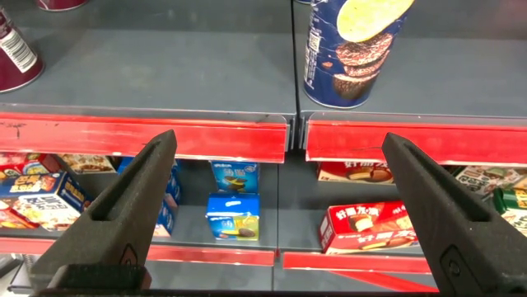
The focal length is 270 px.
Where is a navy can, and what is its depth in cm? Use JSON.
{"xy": [354, 25], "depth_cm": 20.6}
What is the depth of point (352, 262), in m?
0.675
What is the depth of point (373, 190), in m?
0.772
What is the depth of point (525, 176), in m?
0.603
